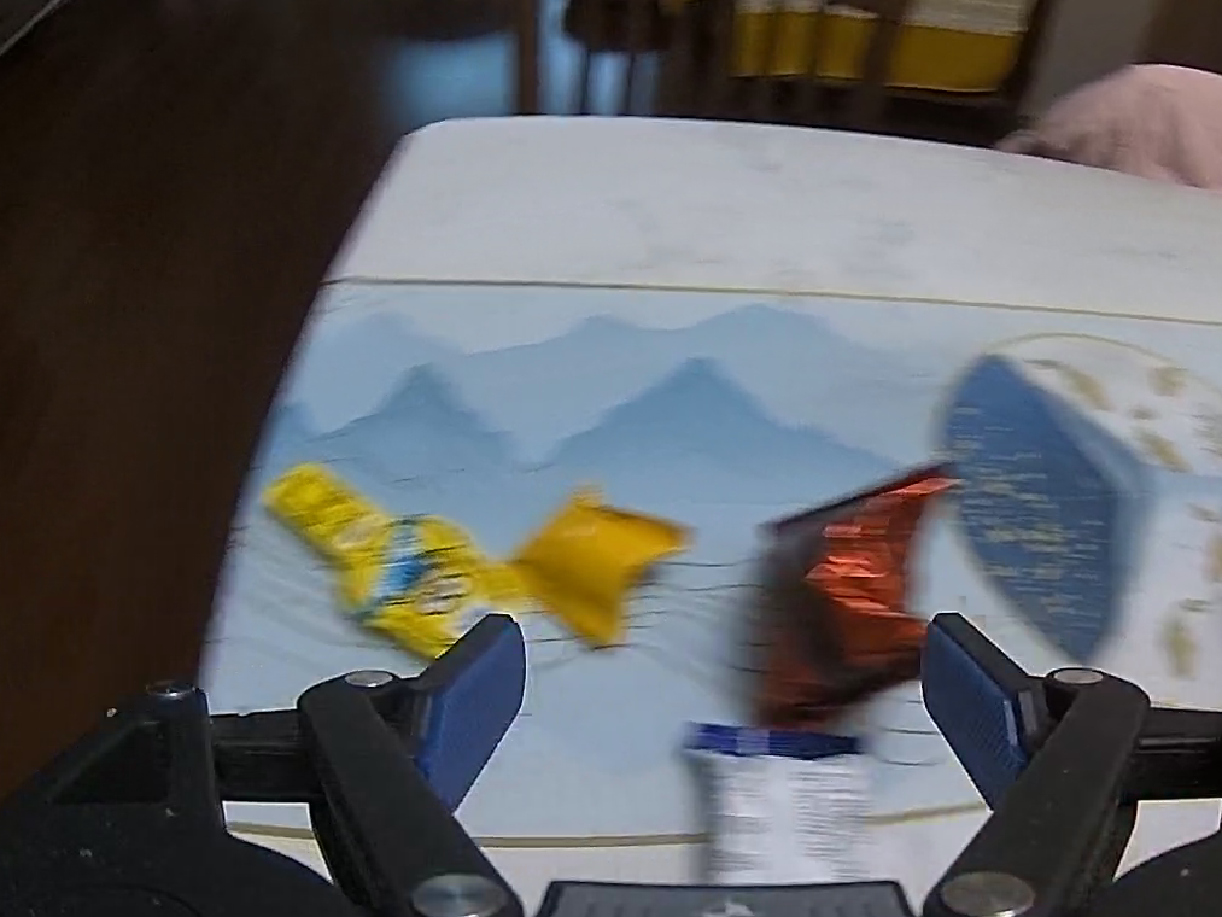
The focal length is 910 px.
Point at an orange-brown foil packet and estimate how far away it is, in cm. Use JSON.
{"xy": [845, 637], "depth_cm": 29.2}
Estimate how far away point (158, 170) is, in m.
1.689
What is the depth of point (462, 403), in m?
0.406
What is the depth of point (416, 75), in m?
2.107
